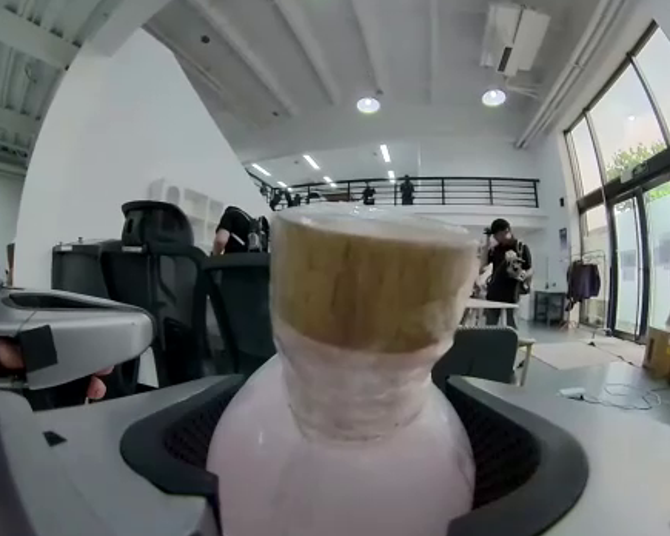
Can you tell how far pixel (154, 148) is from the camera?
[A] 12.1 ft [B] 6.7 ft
B
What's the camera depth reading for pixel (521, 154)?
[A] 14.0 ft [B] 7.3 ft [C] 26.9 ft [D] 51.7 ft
A
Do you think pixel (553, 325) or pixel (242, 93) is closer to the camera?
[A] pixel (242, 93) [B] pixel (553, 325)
B
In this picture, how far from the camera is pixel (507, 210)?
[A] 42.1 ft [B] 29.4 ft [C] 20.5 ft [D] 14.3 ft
D
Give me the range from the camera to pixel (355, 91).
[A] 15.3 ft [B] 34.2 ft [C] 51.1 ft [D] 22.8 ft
A
